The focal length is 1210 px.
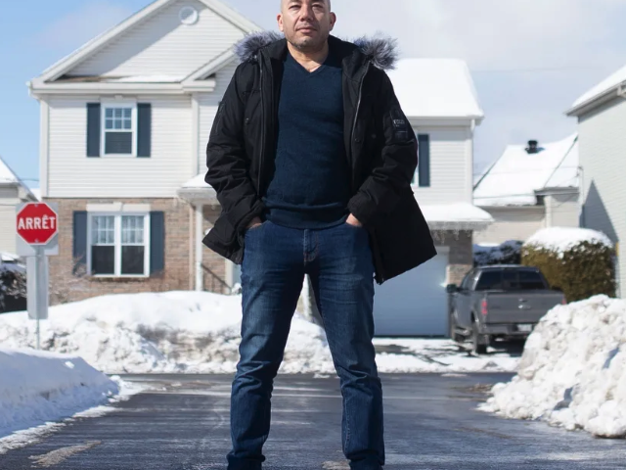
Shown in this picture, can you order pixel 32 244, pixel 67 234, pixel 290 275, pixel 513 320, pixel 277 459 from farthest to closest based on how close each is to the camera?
pixel 67 234
pixel 513 320
pixel 32 244
pixel 277 459
pixel 290 275

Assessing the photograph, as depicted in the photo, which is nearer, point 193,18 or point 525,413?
point 525,413

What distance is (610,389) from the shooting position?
975 centimetres

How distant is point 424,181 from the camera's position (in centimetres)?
3232

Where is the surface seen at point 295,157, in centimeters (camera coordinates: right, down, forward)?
(-7, -30, 463)

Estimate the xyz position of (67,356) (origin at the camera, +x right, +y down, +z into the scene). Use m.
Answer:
(-2.73, 1.36, 13.46)

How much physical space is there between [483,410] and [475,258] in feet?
73.5

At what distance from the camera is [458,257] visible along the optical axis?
1243 inches

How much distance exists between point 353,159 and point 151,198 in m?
27.6

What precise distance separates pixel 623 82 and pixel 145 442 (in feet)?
90.5

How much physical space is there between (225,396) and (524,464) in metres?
7.36

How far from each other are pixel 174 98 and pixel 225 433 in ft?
79.4

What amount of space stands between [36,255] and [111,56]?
16.1 meters

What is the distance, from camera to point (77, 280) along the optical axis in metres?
31.0

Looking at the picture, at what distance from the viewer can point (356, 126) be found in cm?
460

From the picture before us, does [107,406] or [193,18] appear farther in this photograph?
[193,18]

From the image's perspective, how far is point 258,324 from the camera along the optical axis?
4.60m

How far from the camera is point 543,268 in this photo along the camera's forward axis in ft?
102

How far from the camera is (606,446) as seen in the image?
789 centimetres

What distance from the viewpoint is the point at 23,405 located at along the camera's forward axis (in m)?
10.1

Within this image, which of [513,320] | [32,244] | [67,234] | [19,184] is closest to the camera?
[32,244]

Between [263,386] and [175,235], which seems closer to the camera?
[263,386]

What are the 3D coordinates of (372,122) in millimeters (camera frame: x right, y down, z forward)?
(227, -430, 4654)
